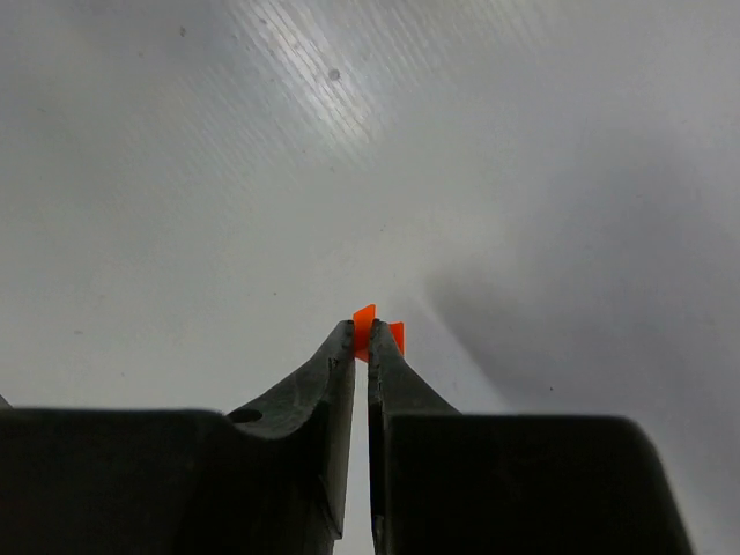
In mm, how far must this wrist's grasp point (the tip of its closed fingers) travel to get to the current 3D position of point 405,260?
48

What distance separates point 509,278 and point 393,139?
0.229 ft

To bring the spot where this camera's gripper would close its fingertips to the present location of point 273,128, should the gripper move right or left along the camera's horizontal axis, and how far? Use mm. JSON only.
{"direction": "left", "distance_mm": 37}

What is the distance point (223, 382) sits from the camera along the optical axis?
0.792 ft

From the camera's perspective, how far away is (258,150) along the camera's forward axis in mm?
188

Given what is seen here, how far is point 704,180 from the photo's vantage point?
0.485ft

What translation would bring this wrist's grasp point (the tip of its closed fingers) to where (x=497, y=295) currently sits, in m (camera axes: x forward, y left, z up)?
(0.032, -0.053, 0.010)

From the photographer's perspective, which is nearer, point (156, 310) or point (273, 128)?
point (273, 128)

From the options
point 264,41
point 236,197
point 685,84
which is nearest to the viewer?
point 685,84

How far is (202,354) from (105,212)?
86 millimetres

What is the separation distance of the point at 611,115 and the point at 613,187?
0.024 m

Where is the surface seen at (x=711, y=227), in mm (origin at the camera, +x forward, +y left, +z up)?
(152, -113, 16)

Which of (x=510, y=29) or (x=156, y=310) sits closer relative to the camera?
(x=510, y=29)

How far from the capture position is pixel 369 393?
0.284 feet

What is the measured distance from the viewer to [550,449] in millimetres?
32

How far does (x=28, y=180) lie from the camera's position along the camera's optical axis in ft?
0.749

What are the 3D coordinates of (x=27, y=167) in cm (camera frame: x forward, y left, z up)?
(22.5, 17.7, 5.4)

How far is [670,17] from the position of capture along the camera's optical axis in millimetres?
135

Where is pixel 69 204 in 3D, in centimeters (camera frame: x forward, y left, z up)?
(22.6, 15.6, 3.6)

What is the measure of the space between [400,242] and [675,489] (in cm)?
15.7

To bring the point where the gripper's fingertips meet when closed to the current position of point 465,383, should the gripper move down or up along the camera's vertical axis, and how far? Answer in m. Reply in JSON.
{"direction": "down", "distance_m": 0.029}

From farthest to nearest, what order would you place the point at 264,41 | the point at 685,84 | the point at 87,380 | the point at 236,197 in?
the point at 87,380 > the point at 236,197 > the point at 264,41 > the point at 685,84

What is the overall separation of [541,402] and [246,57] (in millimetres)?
185

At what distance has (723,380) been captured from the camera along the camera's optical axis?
169 millimetres

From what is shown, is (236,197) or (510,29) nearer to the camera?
(510,29)

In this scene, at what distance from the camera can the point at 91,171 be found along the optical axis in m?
0.215

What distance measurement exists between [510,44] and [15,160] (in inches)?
9.43
